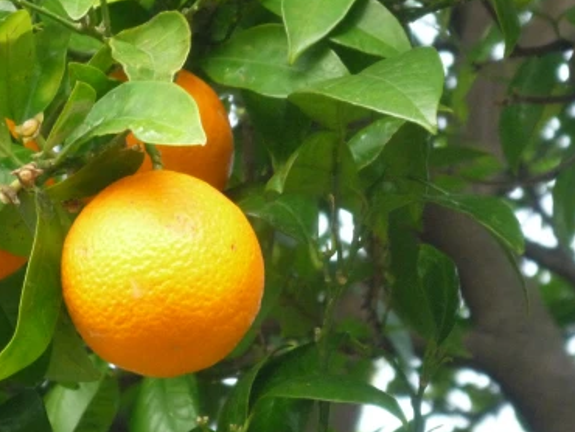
**Question:** I need to know if the spot at pixel <171, 188> is closer than 0.31 m to the camera. Reply YES or NO.
**Answer:** NO

**Question:** How far into the scene is the orange located at <162, 274>, counting from the camera, in metres?
**Answer:** 0.730 m

**Question:** depth from camera for the spot at pixel <426, 62>
In metres, please.
**Answer:** 0.772 m

**Question:** What distance is the spot at pixel <125, 226> from the camera at, in metres?
**Answer:** 0.731 m

**Question:** What distance separates the spot at pixel <247, 274> from the orange located at <162, 274>, in metres?
**Answer:** 0.037 m

**Question:** Along the viewing direction, how far away is the spot at pixel <247, 274>, in metres?
**Answer:** 0.751 m

